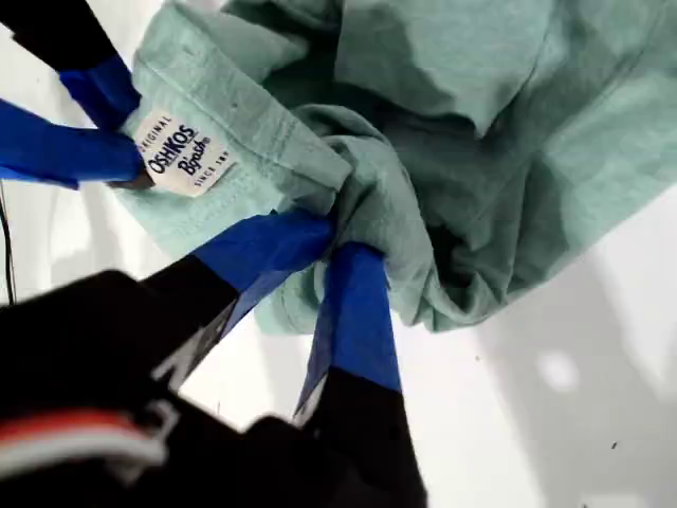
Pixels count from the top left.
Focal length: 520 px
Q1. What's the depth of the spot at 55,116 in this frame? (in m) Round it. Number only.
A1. 0.40

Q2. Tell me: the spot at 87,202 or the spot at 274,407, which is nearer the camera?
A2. spot at 274,407

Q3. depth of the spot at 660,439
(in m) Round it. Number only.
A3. 0.19

